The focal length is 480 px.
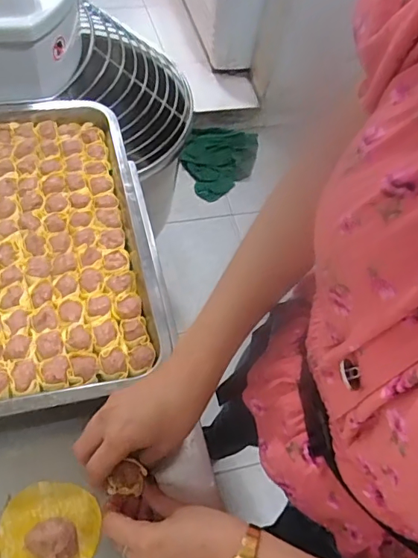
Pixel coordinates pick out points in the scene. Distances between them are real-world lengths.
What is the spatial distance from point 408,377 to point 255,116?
1.668m

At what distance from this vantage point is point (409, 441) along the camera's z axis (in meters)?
0.219

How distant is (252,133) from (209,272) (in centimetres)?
60.4

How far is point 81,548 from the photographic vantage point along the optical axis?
395mm

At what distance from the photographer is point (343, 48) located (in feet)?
5.043

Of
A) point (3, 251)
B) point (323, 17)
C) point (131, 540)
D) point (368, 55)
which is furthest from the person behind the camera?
point (323, 17)

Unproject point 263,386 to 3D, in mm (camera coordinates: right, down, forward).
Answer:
(45, 90, 405)

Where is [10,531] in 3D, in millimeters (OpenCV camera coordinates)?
(-169, 214, 392)

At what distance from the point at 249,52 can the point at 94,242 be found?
152.7 centimetres

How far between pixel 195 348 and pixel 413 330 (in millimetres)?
203

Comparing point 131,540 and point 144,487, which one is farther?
point 144,487

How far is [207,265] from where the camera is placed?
1.530 metres

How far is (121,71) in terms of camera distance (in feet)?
2.701

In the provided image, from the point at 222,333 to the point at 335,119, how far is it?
57.77 inches

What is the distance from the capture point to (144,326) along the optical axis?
476 mm

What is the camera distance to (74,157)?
57.8 cm

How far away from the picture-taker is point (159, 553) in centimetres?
34.0

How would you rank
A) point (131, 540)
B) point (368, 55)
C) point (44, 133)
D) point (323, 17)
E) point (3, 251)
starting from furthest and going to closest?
point (323, 17) > point (44, 133) > point (3, 251) > point (131, 540) > point (368, 55)

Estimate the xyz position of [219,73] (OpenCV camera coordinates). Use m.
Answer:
(0.034, -0.762, 1.824)

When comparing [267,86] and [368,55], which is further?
[267,86]

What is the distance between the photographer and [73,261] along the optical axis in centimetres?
50.7

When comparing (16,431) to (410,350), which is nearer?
(410,350)

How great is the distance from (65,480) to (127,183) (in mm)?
320
